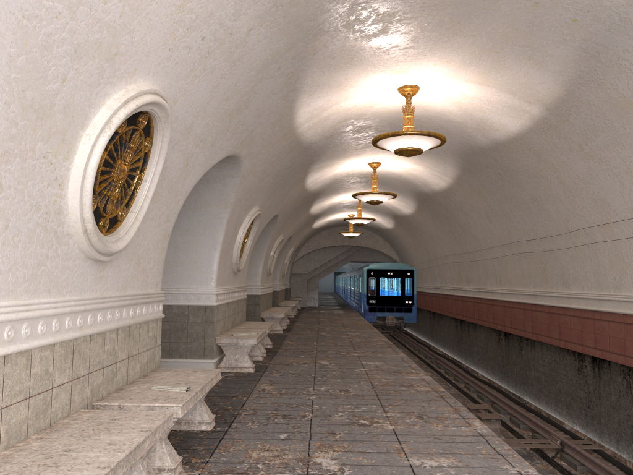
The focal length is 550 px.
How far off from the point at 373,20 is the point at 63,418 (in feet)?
14.3

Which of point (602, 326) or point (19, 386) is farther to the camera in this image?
point (602, 326)

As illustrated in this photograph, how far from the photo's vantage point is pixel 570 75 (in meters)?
5.95

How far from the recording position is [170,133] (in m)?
4.41

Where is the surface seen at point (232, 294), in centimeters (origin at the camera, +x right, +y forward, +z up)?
(-146, 956, -99)

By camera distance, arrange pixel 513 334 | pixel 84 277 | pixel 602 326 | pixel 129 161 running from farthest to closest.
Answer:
1. pixel 513 334
2. pixel 602 326
3. pixel 129 161
4. pixel 84 277

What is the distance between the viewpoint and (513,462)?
415cm

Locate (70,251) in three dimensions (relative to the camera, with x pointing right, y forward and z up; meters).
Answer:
(-1.49, 3.32, -0.08)

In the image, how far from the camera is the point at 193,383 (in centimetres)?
448

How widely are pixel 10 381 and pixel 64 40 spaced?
169 centimetres

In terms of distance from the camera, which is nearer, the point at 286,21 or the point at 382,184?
the point at 286,21

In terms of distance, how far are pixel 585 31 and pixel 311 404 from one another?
466 cm

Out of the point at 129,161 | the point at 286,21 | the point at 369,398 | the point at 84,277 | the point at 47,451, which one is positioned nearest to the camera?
the point at 47,451

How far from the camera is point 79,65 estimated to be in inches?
111

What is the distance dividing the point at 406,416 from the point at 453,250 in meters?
10.9

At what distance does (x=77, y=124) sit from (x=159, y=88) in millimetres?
883

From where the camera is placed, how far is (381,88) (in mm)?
7472

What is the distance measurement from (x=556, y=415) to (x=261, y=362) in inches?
206

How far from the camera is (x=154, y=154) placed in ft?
13.6

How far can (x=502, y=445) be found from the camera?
4601mm

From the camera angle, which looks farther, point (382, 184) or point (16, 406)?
point (382, 184)

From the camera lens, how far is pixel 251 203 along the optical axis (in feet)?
29.6

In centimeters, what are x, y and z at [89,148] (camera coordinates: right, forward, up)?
(-130, 315, 51)
